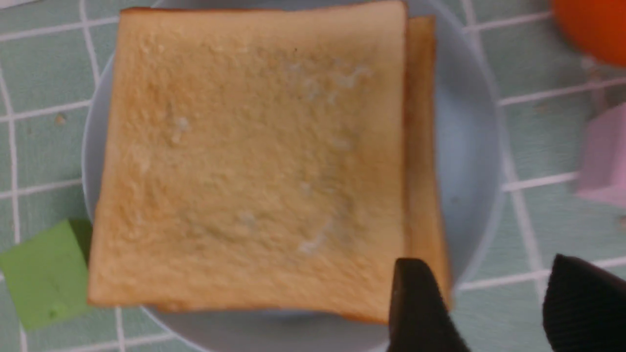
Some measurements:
[request] At what distance from the camera does point 554,101 appear?
A) 21.5 cm B) 13.2 cm C) 5.0 cm D) 8.1 cm
[reply] A) 21.5 cm
[request] Which is farther out, the small round pale-blue plate at pixel 469,146 or point 82,45?
A) the small round pale-blue plate at pixel 469,146 B) point 82,45
[reply] B) point 82,45
[request] Of point 575,71 and point 258,293, which one is farther from the camera?
A) point 575,71 B) point 258,293
[reply] A) point 575,71
[request] Which one is closer to the lens, point 583,320 or point 3,183, in this image?
A) point 3,183 B) point 583,320
[reply] B) point 583,320
[request] Distance of point 547,286 from the lens?
A) 5.3 cm B) 11.2 cm
[reply] B) 11.2 cm
[request] Estimate the distance that separates point 258,293 and the small round pale-blue plate at pixel 469,146.
A) 6.7 cm B) 35.5 cm C) 20.3 cm D) 11.7 cm
[reply] D) 11.7 cm
[request] Please compute the straight-line distance between point 554,101 and point 575,71.
[reply] 1.9 cm
